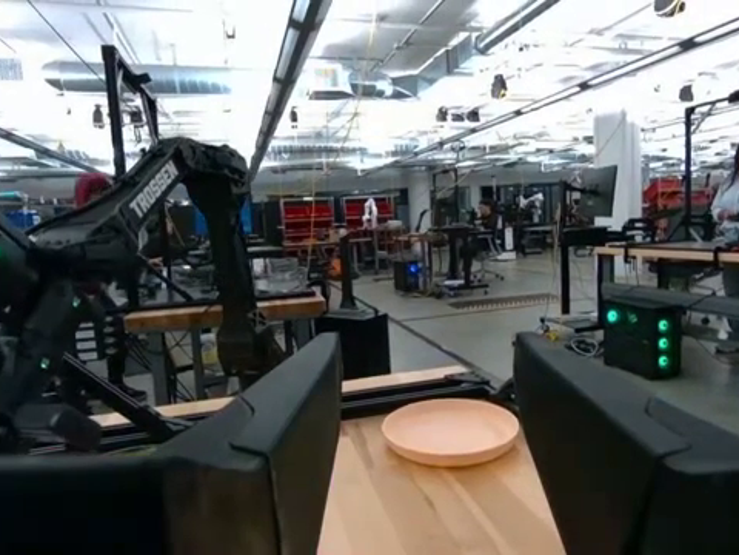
Nearer to camera: the spot at (0, 302), or the spot at (531, 147)?
Options: the spot at (0, 302) | the spot at (531, 147)
-> the spot at (0, 302)
What depth would a depth sensor at the camera report for the spot at (328, 148)?
Options: 18.2 ft | 32.7 ft
-> 18.2 ft
How do the spot at (670, 441) and the spot at (645, 228) compare, which is closer to the camera?
Options: the spot at (645, 228) | the spot at (670, 441)
-> the spot at (670, 441)
